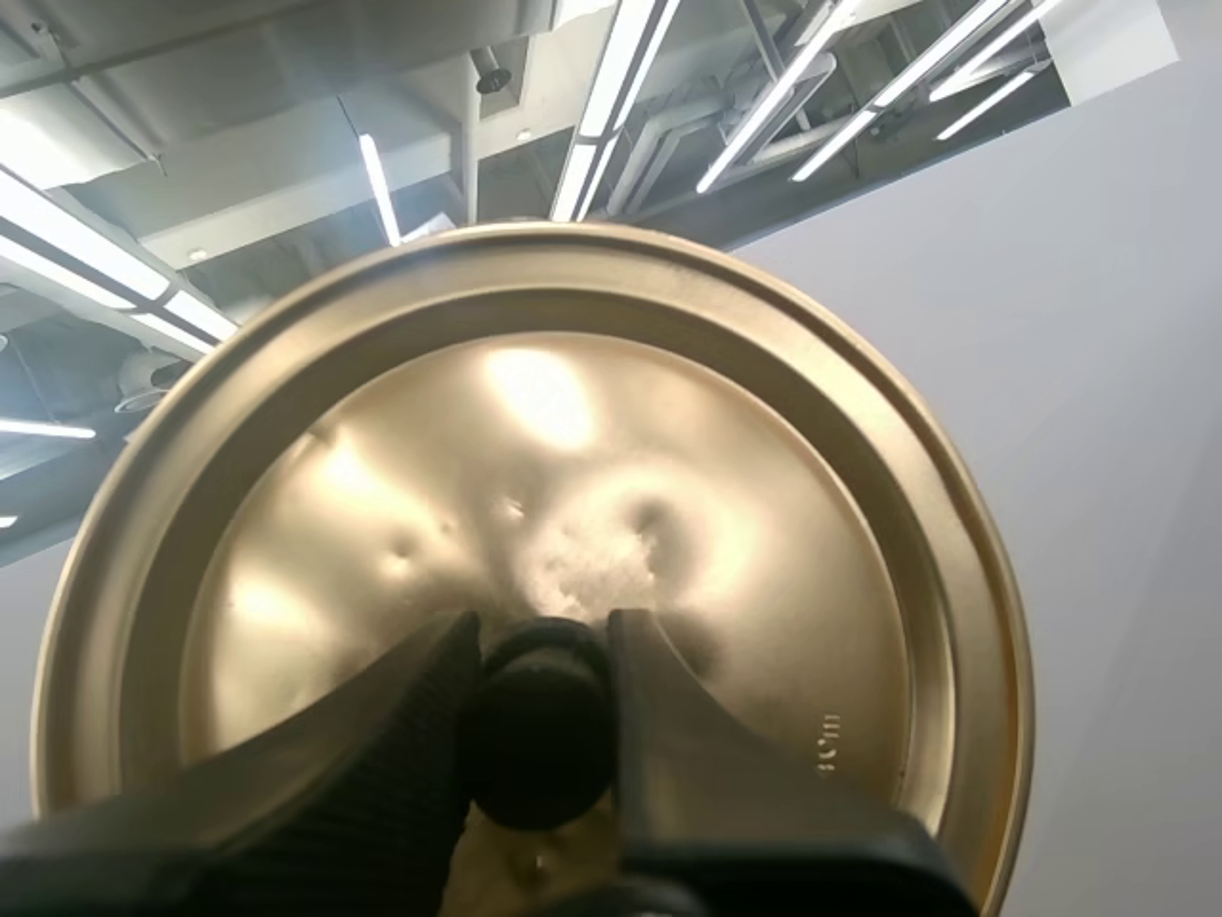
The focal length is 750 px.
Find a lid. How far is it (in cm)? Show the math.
Pixel: (516, 421)
Endpoints: (101, 494), (1015, 589)
Size in the image = √((1015 − 101)² + (589 − 494)²) = 919 px
Actual size ≈ 17.8 cm
Distance from the camera = focal length × actual size ÷ size in the image = 750 × 17.8 ÷ 919 = 14.5 cm
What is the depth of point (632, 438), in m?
0.15
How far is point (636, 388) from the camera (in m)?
0.16
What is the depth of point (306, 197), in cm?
314.3
